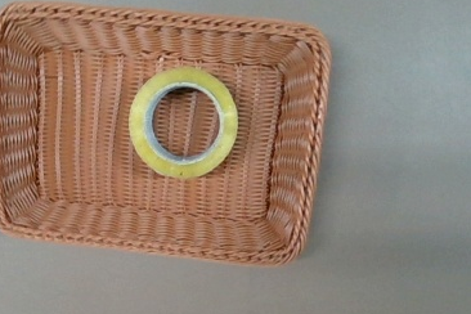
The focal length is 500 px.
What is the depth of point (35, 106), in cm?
57.2
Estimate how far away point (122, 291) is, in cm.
61.7
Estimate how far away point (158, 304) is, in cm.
61.7
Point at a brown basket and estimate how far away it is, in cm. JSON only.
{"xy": [70, 66], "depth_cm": 56.2}
